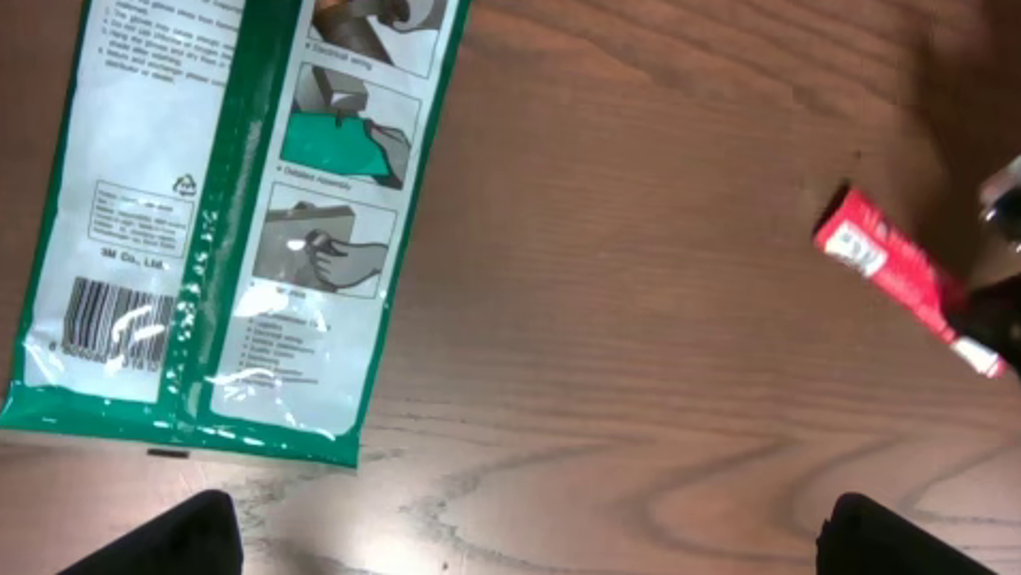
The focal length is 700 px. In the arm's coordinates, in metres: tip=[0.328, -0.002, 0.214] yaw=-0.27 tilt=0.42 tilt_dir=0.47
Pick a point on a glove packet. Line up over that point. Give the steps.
Glove packet: at (242, 157)
Spot straight below the gripper: (365, 280)
Offset right in the image ~ -0.046 m
Offset up in the image ~ 0.050 m
Image right, in the arm's axes = (cos(yaw), sin(yaw)) = (cos(-0.27), sin(-0.27)) = (0.964, -0.267)
Image up, in the arm's axes = (-sin(yaw), cos(yaw)) = (0.267, 0.964)
Move = offset right * image right + offset up * image up = -0.046 * (0.964, -0.267) + 0.050 * (0.267, 0.964) = (-0.031, 0.060) m
Goal = tip + move = (0.328, -0.002) + (-0.031, 0.060) = (0.297, 0.058) m
Distance to move = sqrt((-0.031)**2 + 0.060**2) = 0.068 m
Lined up already (within 0.02 m)? 0.068 >= 0.02, so no
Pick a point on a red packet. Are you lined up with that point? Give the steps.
Red packet: at (904, 281)
Spot straight below the gripper: (365, 280)
Offset right in the image ~ 0.292 m
Offset up in the image ~ -0.013 m
Image right, in the arm's axes = (cos(yaw), sin(yaw)) = (cos(-0.27), sin(-0.27)) = (0.964, -0.267)
Image up, in the arm's axes = (-sin(yaw), cos(yaw)) = (0.267, 0.964)
Move = offset right * image right + offset up * image up = 0.292 * (0.964, -0.267) + (-0.013) * (0.267, 0.964) = (0.278, -0.090) m
Goal = tip + move = (0.328, -0.002) + (0.278, -0.090) = (0.606, -0.092) m
Distance to move = sqrt(0.278**2 + (-0.090)**2) = 0.292 m
Lined up (within 0.02 m)? 0.292 >= 0.02, so no
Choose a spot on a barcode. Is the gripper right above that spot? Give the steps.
Barcode: at (103, 311)
Spot straight below the gripper: (365, 280)
Offset right in the image ~ -0.099 m
Offset up in the image ~ -0.009 m
Image right, in the arm's axes = (cos(yaw), sin(yaw)) = (cos(-0.27), sin(-0.27)) = (0.964, -0.267)
Image up, in the arm's axes = (-sin(yaw), cos(yaw)) = (0.267, 0.964)
Move = offset right * image right + offset up * image up = -0.099 * (0.964, -0.267) + (-0.009) * (0.267, 0.964) = (-0.098, 0.018) m
Goal = tip + move = (0.328, -0.002) + (-0.098, 0.018) = (0.230, 0.016) m
Distance to move = sqrt((-0.098)**2 + 0.018**2) = 0.100 m
Lined up (within 0.02 m)? 0.100 >= 0.02, so no
